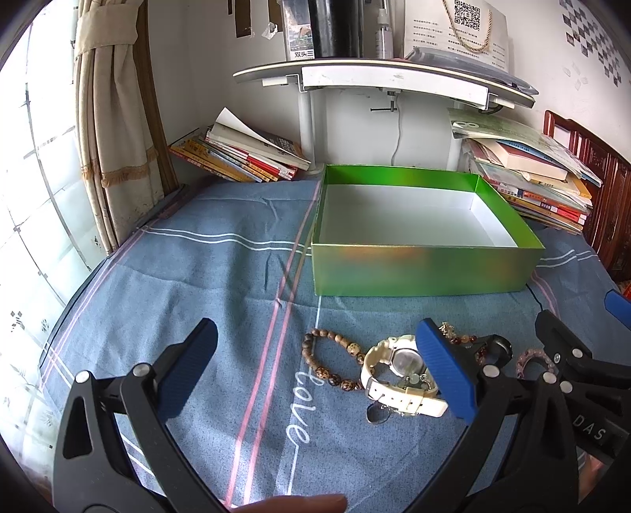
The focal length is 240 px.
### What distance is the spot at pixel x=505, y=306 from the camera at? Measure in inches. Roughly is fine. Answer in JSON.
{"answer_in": 9}

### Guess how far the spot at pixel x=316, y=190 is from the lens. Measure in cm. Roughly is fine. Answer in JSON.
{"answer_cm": 45}

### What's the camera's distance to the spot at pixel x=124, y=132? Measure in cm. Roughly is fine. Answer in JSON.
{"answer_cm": 31}

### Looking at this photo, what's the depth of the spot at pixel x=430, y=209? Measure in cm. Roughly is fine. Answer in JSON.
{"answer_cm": 39}

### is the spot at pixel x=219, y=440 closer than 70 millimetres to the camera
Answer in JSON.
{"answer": false}

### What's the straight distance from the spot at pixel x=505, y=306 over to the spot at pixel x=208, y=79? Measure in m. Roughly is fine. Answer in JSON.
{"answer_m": 0.78}

